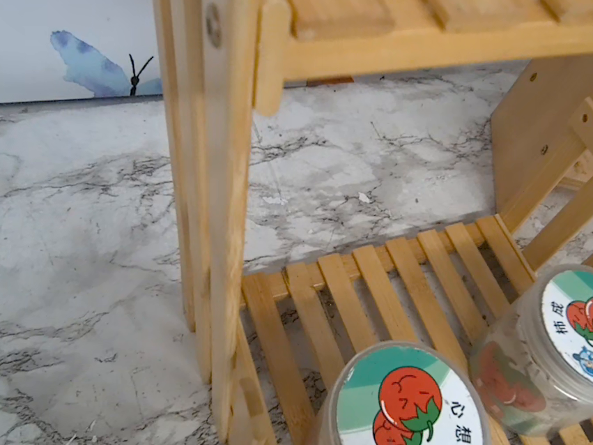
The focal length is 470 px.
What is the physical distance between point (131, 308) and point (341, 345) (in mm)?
156

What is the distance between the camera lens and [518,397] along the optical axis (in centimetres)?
28.6

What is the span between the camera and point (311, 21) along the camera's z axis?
8.3cm

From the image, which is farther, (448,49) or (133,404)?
(133,404)

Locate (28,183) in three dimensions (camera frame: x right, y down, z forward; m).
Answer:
(-0.210, -0.027, 0.388)

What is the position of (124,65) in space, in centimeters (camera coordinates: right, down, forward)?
(-15.6, -13.2, 45.7)

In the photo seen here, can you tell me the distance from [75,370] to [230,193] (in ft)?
0.854

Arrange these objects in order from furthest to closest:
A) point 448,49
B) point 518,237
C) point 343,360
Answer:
point 518,237
point 343,360
point 448,49

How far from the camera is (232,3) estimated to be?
0.250 feet

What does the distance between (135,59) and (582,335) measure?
1.380 feet

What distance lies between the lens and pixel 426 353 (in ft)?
0.788

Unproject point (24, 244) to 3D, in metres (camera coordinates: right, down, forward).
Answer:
(-0.200, 0.017, 0.357)

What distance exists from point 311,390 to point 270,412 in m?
0.033

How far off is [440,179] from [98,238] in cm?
31.6

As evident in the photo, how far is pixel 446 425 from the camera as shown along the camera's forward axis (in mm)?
219

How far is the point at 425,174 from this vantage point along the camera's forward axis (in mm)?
468

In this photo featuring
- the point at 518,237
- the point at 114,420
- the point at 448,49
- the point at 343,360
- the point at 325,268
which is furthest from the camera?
the point at 518,237

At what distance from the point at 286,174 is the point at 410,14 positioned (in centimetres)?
34.5

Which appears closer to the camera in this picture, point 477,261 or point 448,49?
point 448,49

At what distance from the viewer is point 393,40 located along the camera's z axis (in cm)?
9.1

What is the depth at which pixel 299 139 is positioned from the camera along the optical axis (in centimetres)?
46.6

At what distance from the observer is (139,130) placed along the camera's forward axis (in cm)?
43.8

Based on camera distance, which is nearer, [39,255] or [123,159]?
[39,255]
